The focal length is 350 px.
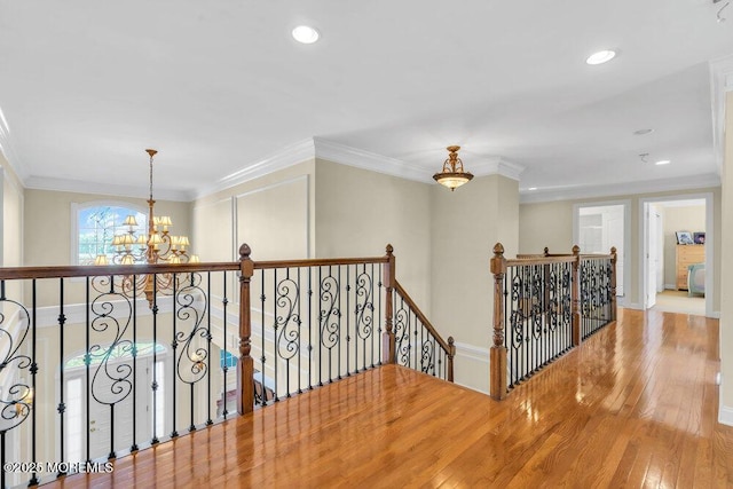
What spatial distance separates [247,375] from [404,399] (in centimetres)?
118

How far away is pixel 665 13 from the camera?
192cm

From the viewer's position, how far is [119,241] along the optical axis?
3971 millimetres

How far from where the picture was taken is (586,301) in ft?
15.7

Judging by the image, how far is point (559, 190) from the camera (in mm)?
7688

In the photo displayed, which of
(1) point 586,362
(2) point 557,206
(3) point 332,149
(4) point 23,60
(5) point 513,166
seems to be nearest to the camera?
(4) point 23,60

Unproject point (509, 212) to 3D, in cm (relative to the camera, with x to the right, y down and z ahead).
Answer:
(218, -49, 540)

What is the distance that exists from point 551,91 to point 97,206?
25.6 feet

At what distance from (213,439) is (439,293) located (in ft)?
14.0

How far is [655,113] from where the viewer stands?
3352mm

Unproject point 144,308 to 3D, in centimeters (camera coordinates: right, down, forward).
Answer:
(-425, 123, 679)

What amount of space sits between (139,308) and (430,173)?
5.97m

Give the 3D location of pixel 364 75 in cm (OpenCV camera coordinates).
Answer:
(-1, -125, 261)

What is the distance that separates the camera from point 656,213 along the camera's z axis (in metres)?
7.85

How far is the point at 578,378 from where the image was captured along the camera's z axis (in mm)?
3219

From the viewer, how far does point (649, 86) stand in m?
2.79

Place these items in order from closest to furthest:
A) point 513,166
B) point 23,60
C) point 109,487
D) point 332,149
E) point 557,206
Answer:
point 109,487 → point 23,60 → point 332,149 → point 513,166 → point 557,206

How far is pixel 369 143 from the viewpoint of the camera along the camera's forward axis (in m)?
4.28

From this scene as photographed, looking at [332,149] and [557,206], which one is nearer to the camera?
[332,149]

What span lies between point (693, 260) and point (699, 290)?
1124 mm

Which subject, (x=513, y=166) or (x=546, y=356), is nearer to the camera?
(x=546, y=356)

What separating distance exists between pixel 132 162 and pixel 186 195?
282 cm
